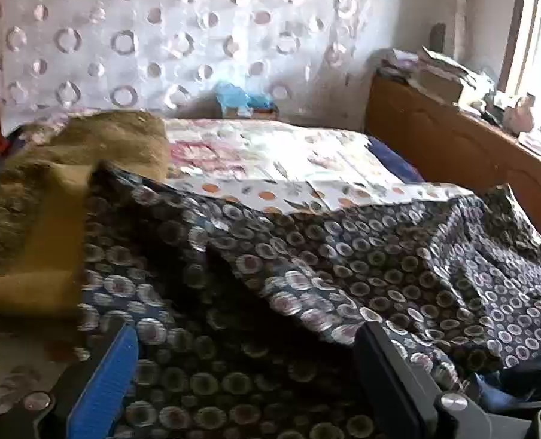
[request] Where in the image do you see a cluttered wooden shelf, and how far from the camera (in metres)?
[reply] column 494, row 132, 1.49 metres
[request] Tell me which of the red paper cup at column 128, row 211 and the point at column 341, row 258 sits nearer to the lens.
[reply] no red paper cup in this image
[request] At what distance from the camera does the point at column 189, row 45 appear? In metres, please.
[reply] 1.89 metres
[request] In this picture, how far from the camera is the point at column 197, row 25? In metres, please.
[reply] 1.85 metres
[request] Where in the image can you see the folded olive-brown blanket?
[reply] column 56, row 205
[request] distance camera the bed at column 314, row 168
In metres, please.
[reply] 1.23 metres
